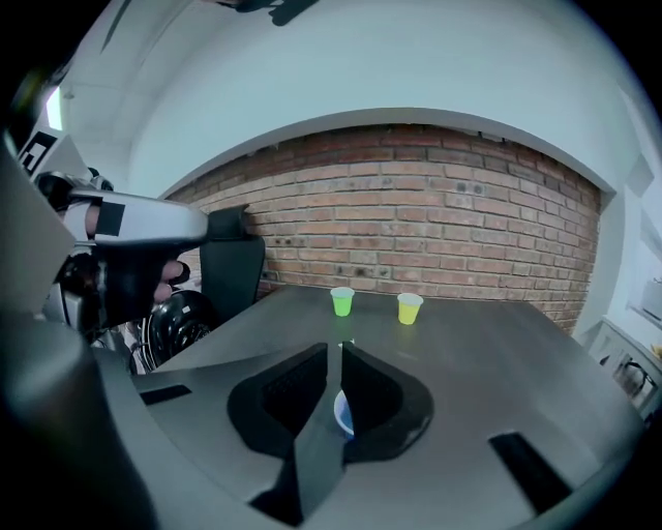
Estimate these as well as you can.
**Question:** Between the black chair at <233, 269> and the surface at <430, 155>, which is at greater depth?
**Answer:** The black chair at <233, 269>.

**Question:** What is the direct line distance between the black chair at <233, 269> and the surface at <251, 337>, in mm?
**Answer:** Approximately 399 mm.

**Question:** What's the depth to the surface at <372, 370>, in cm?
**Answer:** Approximately 7 cm.

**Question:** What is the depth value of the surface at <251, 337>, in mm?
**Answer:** Approximately 363 mm.

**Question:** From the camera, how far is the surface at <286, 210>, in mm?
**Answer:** Approximately 651 mm.

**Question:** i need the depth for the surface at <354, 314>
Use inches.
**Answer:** Approximately 19 in.

